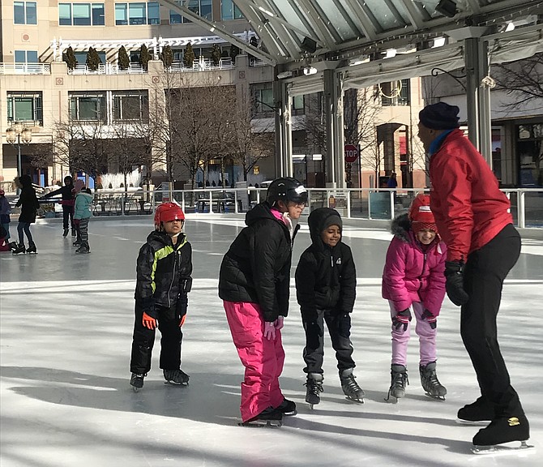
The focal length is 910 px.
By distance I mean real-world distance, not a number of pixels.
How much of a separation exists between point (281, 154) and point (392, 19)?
6527 mm

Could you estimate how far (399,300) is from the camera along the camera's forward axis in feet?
17.8

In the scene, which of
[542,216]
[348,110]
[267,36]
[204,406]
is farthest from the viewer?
[348,110]

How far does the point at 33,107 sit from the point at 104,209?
37.2 meters

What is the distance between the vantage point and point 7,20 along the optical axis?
6888 cm

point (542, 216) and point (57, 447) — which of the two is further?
point (542, 216)

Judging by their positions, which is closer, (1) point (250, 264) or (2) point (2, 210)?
(1) point (250, 264)

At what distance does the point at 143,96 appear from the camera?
6619 centimetres

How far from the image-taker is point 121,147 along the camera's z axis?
171 feet

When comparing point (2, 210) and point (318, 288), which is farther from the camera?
point (2, 210)

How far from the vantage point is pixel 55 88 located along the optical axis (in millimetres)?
67062

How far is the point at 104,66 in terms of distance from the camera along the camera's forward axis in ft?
220

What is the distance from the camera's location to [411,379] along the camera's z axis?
19.7ft

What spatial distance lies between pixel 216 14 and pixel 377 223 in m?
49.4

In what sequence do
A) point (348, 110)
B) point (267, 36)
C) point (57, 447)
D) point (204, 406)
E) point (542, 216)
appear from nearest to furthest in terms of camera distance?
point (57, 447) < point (204, 406) < point (542, 216) < point (267, 36) < point (348, 110)

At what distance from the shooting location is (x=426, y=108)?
15.4ft

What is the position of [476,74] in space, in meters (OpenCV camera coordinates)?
(4.07, -3.14, 18.09)

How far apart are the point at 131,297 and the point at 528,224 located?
405 inches

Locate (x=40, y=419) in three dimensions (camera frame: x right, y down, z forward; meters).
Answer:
(-1.32, 1.06, 5.23)

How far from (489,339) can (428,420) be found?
0.78 metres

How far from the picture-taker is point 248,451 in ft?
14.7

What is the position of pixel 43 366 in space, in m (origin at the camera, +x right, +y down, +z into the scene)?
(-1.69, 0.98, 6.78)

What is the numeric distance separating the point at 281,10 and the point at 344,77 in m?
2.37
